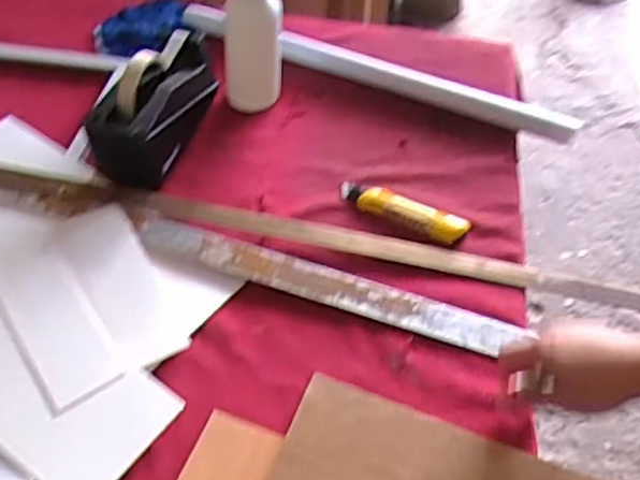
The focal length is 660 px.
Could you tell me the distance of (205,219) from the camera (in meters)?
0.745

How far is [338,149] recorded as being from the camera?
32.93 inches

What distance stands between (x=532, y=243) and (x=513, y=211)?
1026 mm

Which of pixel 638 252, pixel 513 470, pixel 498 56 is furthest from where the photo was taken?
pixel 638 252

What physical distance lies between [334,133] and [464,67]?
0.253 metres

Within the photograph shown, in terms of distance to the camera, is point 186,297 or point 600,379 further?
point 186,297

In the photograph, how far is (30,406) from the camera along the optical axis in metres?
0.604

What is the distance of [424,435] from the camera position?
0.596 metres

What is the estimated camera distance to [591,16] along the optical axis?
2.549m

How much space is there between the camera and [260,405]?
62.5 cm

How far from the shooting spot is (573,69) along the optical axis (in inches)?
89.26

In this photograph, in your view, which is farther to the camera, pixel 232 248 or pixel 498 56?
pixel 498 56

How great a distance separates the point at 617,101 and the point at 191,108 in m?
1.798

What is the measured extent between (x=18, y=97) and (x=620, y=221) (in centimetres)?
153.3

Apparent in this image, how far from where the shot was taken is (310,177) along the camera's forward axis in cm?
80.8

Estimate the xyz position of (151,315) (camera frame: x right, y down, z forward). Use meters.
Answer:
(-0.164, 0.073, 0.670)

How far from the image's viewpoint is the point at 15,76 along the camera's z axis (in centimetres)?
94.7

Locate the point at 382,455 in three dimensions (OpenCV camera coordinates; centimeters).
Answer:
(5.5, 18.6, 58.5)

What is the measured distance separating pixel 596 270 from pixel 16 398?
1448 mm

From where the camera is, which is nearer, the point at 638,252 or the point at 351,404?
the point at 351,404

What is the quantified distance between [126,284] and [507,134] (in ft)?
1.691

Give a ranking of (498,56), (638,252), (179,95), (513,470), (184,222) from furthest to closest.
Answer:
1. (638,252)
2. (498,56)
3. (179,95)
4. (184,222)
5. (513,470)

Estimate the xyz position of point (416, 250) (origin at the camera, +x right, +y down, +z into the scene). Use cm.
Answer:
(10.6, 1.1, 72.4)
